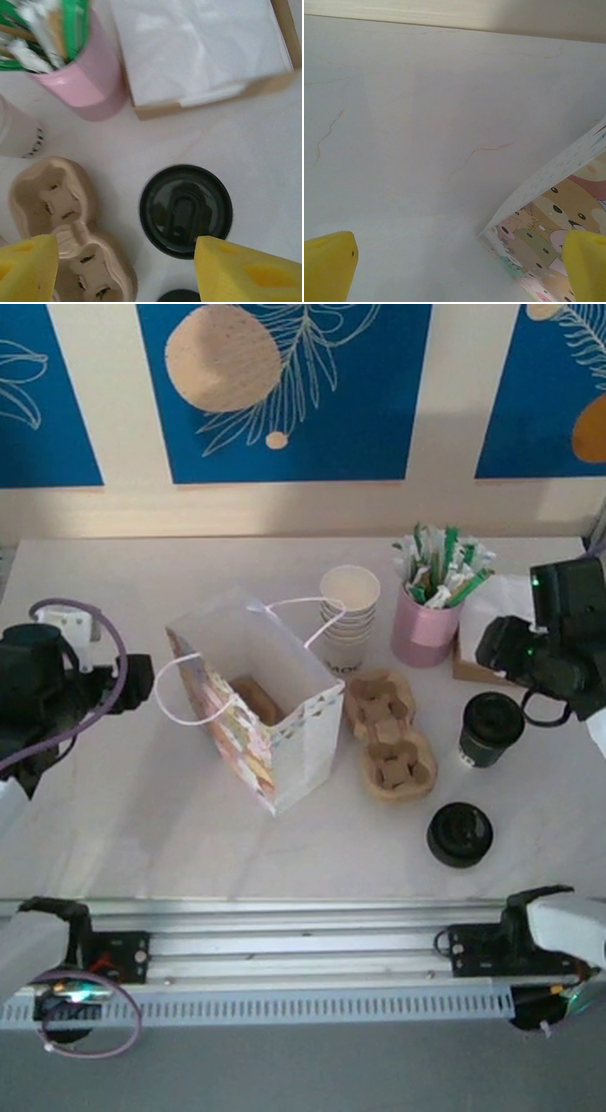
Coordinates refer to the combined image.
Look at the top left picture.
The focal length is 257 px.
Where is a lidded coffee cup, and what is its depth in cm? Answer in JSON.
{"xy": [185, 210], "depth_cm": 23.4}
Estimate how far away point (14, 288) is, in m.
0.061
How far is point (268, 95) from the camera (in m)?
0.348
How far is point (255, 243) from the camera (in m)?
0.323
